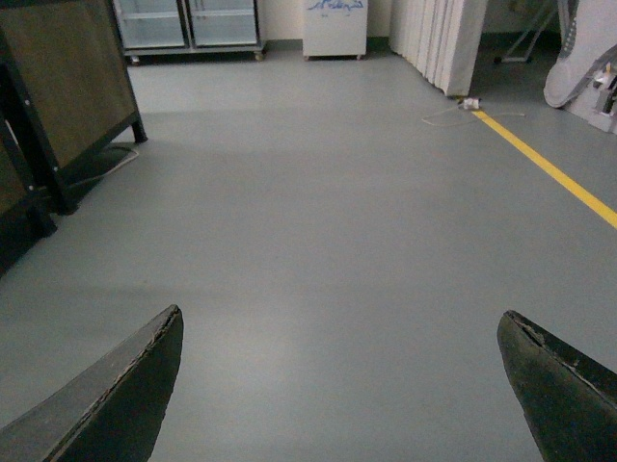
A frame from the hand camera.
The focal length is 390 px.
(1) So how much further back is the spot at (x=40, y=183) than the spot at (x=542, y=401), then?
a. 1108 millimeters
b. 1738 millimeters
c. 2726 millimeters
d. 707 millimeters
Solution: a.
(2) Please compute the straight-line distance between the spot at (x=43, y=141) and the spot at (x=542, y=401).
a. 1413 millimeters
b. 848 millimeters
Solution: a.
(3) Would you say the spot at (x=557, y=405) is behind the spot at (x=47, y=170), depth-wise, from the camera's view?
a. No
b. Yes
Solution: a.
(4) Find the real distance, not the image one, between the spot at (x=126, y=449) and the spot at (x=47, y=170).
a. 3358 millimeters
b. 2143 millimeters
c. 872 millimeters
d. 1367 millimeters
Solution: d.
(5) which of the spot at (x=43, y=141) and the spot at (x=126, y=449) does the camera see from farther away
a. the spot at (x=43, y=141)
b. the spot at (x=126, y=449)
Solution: a.
